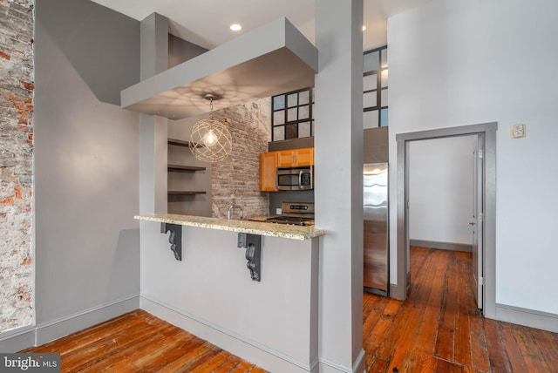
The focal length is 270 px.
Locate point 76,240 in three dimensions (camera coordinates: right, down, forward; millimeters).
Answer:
(-1981, 532, 2643)

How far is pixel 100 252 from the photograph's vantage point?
111 inches

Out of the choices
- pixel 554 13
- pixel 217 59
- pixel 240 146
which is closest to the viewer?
pixel 217 59

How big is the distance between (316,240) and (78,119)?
2584mm

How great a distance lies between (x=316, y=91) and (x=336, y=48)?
1.02 feet

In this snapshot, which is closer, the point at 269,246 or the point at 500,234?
the point at 269,246

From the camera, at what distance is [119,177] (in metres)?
2.96

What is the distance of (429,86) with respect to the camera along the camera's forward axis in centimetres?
322

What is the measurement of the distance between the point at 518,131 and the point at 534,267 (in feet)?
4.45

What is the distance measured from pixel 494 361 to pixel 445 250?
4.57m

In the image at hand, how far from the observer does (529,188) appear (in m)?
2.66

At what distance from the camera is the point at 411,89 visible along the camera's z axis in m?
3.35

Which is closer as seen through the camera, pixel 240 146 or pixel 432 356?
pixel 432 356

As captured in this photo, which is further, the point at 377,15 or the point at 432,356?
the point at 377,15

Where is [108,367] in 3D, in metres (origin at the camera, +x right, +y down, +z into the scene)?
(-1.31, 1.39, 2.08)

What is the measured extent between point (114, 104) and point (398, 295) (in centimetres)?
403

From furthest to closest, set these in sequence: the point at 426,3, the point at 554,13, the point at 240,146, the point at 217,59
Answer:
the point at 240,146
the point at 426,3
the point at 554,13
the point at 217,59

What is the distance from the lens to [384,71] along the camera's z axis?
4055 mm

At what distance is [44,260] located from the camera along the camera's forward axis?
2.43 meters

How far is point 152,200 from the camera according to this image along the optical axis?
3027mm

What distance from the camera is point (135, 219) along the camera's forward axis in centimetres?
309

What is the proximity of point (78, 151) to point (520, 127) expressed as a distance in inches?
172

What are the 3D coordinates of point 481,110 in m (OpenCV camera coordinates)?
(2.17, -0.82, 2.89)
